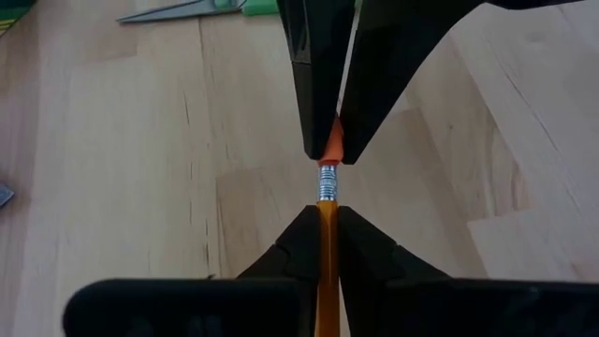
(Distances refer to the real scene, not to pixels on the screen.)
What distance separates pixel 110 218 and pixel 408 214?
17.3cm

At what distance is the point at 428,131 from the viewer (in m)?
0.20

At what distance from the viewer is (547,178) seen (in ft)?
0.60

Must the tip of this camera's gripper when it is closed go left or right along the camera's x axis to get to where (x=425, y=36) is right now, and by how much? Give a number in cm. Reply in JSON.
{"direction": "right", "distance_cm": 3.0}

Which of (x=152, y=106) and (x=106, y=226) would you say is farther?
(x=152, y=106)

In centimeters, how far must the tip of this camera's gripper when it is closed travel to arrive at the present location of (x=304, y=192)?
7.2

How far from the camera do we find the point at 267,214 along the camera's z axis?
0.577ft

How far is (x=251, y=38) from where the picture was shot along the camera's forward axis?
22.3 cm

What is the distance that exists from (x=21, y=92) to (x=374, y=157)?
0.798 ft

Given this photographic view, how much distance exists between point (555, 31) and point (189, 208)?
0.29m

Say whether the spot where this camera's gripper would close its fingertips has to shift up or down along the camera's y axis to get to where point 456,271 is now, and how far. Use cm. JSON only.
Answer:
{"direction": "down", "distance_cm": 3.6}

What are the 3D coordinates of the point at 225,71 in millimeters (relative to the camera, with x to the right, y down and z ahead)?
(-53, -70, 212)

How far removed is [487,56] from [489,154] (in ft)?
0.26

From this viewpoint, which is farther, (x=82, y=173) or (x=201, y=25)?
(x=201, y=25)

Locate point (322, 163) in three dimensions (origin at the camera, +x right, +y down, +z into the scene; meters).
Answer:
(0.008, -0.003, 0.114)

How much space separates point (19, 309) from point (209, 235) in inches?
4.05

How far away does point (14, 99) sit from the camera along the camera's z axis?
20.4 centimetres

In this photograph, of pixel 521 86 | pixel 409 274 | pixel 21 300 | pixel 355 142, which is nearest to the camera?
pixel 409 274

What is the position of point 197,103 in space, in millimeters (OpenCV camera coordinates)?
(-70, -46, 203)

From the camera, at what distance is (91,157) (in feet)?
0.62

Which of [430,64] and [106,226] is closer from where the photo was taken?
[106,226]

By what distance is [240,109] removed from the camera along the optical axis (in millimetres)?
201

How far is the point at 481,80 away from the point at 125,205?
24.7 centimetres

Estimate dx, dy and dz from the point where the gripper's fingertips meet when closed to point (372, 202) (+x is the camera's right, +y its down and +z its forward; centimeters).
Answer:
(3.2, -0.1, 6.9)

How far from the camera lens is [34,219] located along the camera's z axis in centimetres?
17.5

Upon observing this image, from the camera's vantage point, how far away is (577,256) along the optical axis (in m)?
0.17

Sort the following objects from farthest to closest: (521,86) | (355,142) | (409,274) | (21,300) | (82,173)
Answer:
(521,86)
(82,173)
(21,300)
(355,142)
(409,274)
